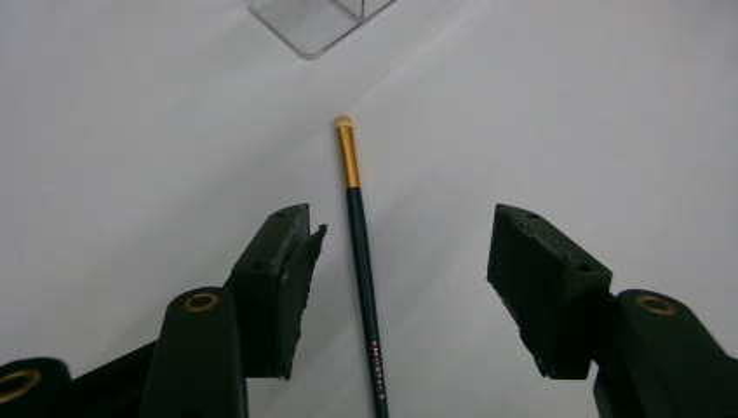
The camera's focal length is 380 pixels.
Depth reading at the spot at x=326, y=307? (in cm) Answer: about 17.2 cm
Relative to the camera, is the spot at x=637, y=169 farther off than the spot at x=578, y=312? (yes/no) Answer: yes
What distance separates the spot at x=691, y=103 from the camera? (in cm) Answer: about 22.3 cm
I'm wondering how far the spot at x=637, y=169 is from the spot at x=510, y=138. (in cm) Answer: about 7.2 cm
